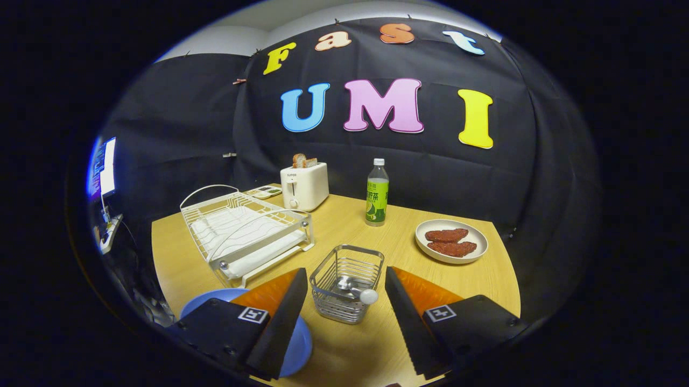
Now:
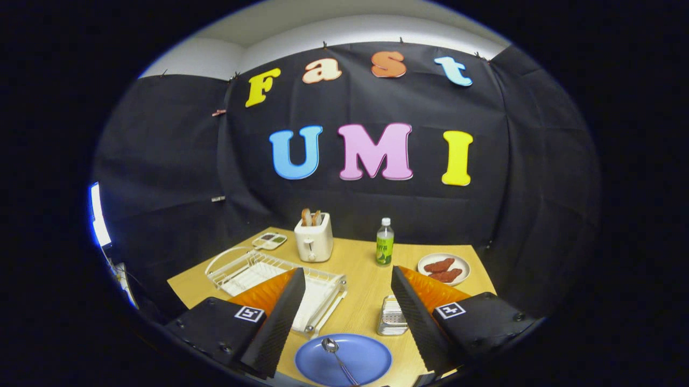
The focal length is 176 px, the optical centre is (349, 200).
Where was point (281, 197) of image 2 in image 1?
[286, 151]
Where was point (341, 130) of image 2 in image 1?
[348, 85]
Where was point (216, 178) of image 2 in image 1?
[229, 137]
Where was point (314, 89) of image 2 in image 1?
[324, 55]
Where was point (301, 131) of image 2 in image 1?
[310, 88]
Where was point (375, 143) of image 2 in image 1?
[382, 95]
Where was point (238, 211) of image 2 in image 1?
[247, 168]
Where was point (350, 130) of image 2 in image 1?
[356, 85]
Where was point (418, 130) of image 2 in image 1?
[429, 86]
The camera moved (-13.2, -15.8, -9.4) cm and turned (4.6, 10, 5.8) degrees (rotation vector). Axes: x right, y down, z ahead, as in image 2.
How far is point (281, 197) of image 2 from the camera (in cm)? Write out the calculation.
In image 1: (286, 151)
Lens distortion: too large to triangulate
Depth by eye ≈ 89.1 cm
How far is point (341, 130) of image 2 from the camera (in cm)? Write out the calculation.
In image 1: (348, 85)
Lens distortion: too large to triangulate
Depth by eye ≈ 73.7 cm
